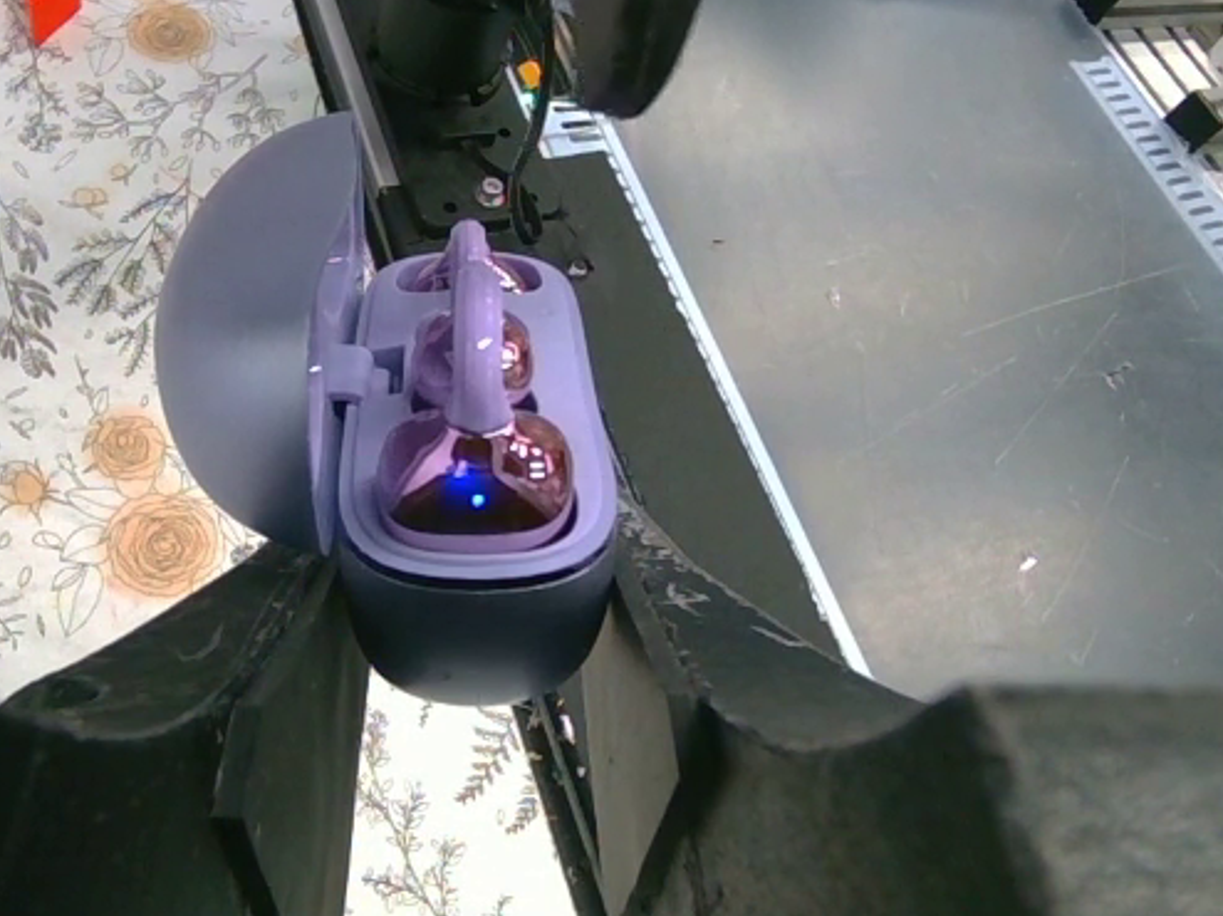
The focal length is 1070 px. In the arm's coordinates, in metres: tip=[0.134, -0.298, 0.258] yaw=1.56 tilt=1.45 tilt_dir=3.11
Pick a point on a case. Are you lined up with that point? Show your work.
Case: at (476, 615)
Spot straight below the gripper: (474, 501)
Error right in the picture ≈ -0.009 m
Error up in the picture ≈ -0.034 m
Picture right, in the arm's axes = (cos(yaw), sin(yaw)) = (cos(1.56), sin(1.56)) = (0.011, 1.000)
Picture up, in the arm's axes = (-sin(yaw), cos(yaw)) = (-1.000, 0.011)
Move = error right * picture right + error up * picture up = -0.009 * (0.011, 1.000) + (-0.034) * (-1.000, 0.011) = (0.034, -0.009) m
Goal = tip + move = (0.134, -0.298) + (0.034, -0.009) = (0.168, -0.307) m
Length of the move = sqrt(0.034^2 + (-0.009)^2) = 0.035 m
Lined up (within 0.02 m)? 0.035 >= 0.02, so no
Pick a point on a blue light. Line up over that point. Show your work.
Blue light: at (476, 496)
Spot straight below the gripper: (474, 501)
Error right in the picture ≈ -0.009 m
Error up in the picture ≈ -0.023 m
Picture right, in the arm's axes = (cos(yaw), sin(yaw)) = (cos(1.56), sin(1.56)) = (0.011, 1.000)
Picture up, in the arm's axes = (-sin(yaw), cos(yaw)) = (-1.000, 0.011)
Move = error right * picture right + error up * picture up = -0.009 * (0.011, 1.000) + (-0.023) * (-1.000, 0.011) = (0.023, -0.009) m
Goal = tip + move = (0.134, -0.298) + (0.023, -0.009) = (0.157, -0.307) m
Length of the move = sqrt(0.023^2 + (-0.009)^2) = 0.025 m
Lined up before the move (within 0.02 m)? 0.025 >= 0.02, so no
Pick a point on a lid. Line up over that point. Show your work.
Lid: at (241, 370)
Spot straight below the gripper: (474, 501)
Error right in the picture ≈ -0.031 m
Error up in the picture ≈ -0.014 m, after correcting for the viewing angle (in raw pixels, the point is above the landing spot)
Picture right, in the arm's axes = (cos(yaw), sin(yaw)) = (cos(1.56), sin(1.56)) = (0.011, 1.000)
Picture up, in the arm's axes = (-sin(yaw), cos(yaw)) = (-1.000, 0.011)
Move = error right * picture right + error up * picture up = -0.031 * (0.011, 1.000) + (-0.014) * (-1.000, 0.011) = (0.014, -0.031) m
Goal = tip + move = (0.134, -0.298) + (0.014, -0.031) = (0.148, -0.329) m
Length of the move = sqrt(0.014^2 + (-0.031)^2) = 0.034 m
Lined up before the move (within 0.02 m)? 0.034 >= 0.02, so no
